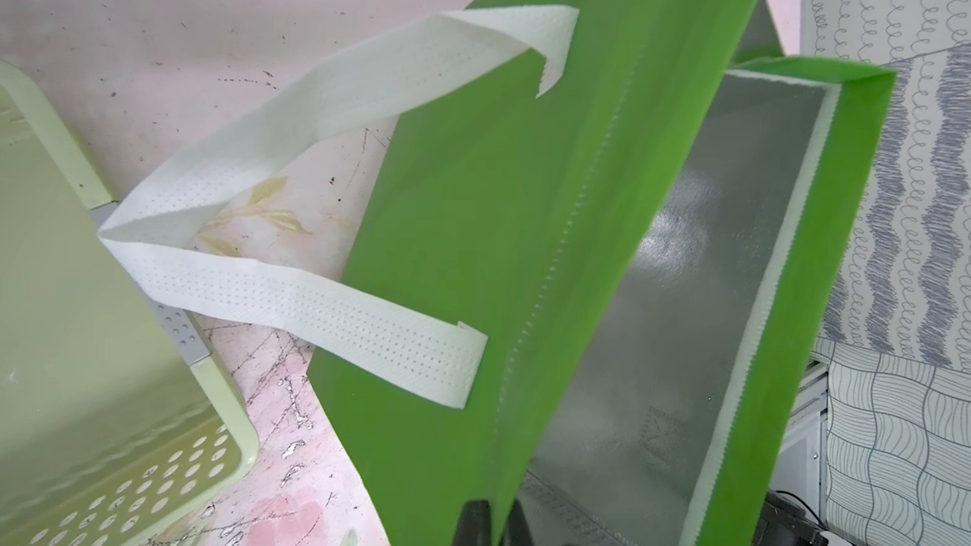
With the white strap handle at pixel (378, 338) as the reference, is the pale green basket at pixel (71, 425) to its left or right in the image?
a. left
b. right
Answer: a. left
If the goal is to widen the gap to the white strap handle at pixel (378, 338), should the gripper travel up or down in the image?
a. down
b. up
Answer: a. down
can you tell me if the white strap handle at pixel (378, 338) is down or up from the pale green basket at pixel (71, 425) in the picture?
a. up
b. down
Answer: a. up
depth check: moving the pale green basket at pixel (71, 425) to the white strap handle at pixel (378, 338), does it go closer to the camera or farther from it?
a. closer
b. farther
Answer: a. closer
